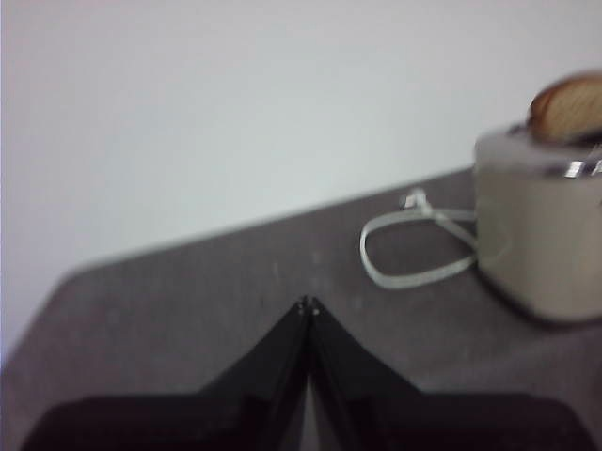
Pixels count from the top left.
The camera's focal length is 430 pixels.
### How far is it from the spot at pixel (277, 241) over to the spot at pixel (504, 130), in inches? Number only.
16.1

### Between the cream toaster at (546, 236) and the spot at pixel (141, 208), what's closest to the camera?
cream toaster at (546, 236)

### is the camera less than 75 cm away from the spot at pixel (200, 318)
Yes.

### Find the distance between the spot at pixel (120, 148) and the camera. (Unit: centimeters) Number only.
74.1

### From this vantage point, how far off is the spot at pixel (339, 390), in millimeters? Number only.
80

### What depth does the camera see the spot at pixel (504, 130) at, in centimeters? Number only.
46.2

